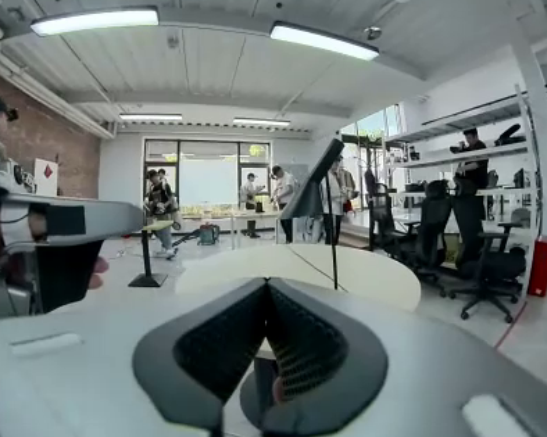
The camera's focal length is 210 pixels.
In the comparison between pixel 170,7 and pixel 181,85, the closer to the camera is pixel 170,7.
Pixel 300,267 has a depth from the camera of 89 centimetres.
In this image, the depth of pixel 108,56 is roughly 154 centimetres.
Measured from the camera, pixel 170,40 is 150 centimetres away.
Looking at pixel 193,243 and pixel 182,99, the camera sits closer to pixel 182,99.
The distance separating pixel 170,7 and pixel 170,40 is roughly 47 centimetres.
